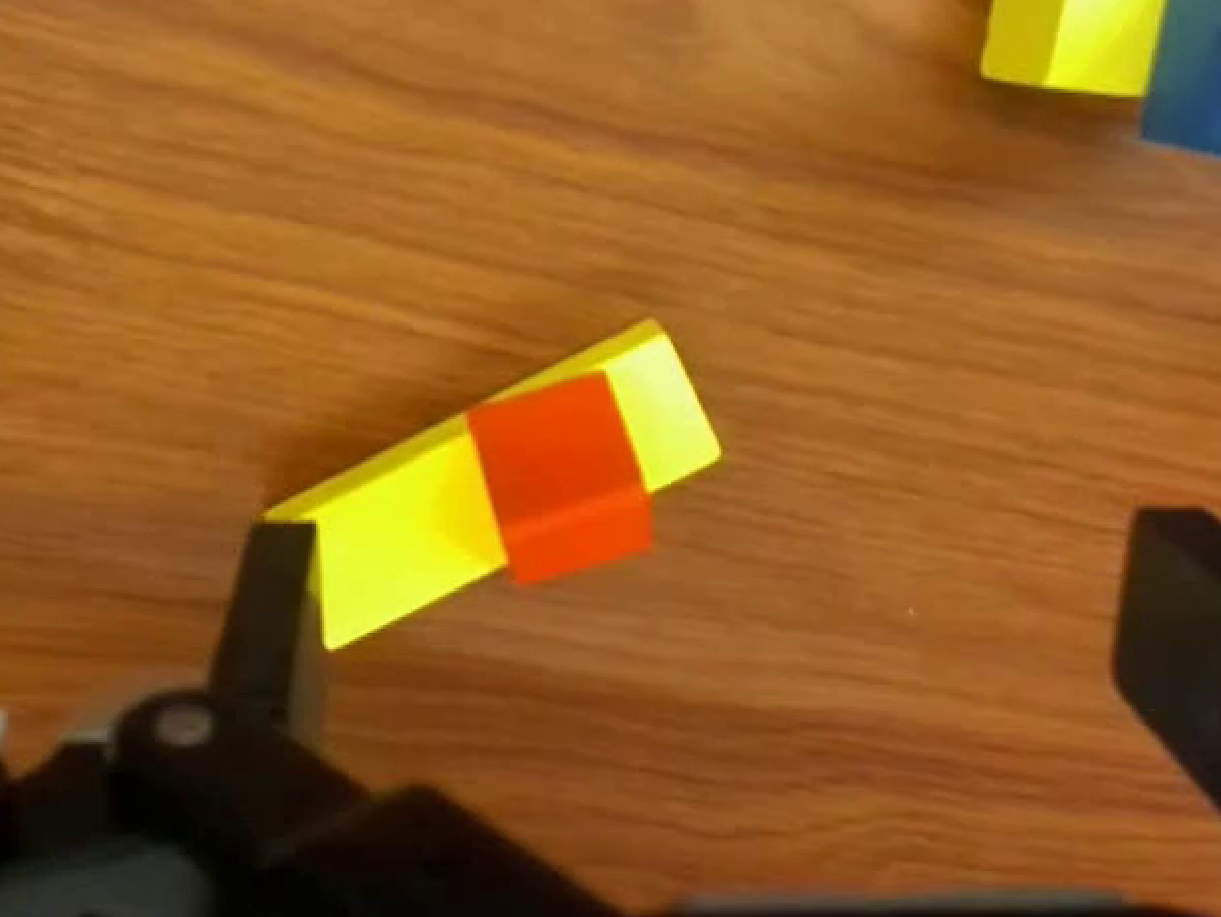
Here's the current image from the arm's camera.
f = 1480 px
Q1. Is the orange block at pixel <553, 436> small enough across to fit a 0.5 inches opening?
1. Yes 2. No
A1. 2.

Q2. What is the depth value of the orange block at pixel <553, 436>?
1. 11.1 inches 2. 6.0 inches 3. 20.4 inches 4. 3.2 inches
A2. 1.

